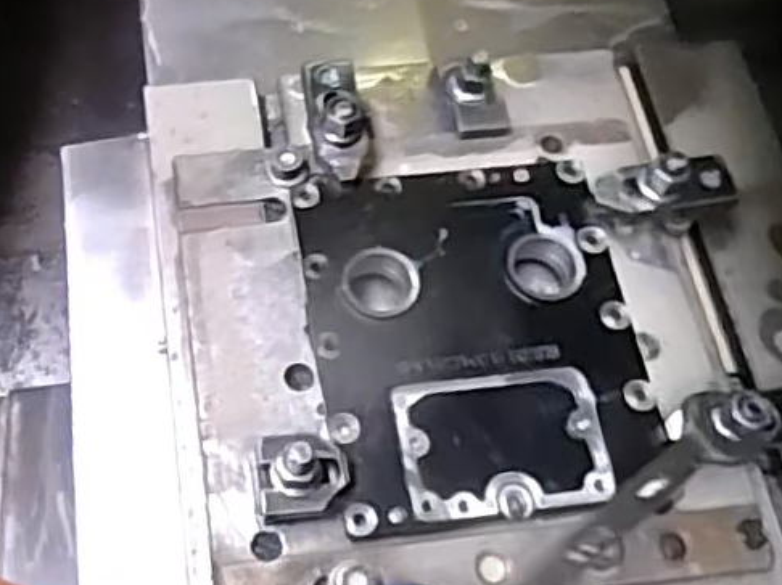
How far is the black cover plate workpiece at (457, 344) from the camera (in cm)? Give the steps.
Opposite edges: (447, 172), (505, 519)
Physical size ≈ 23.4 cm
Size in the image = sqrt((505 - 447)^2 + (519 - 172)^2) = 352 px
Focal length ≈ 970 px
Distance from the camera = focal length * physical size / size in the image = 970 * 23.4 / 352 = 64.5 cm
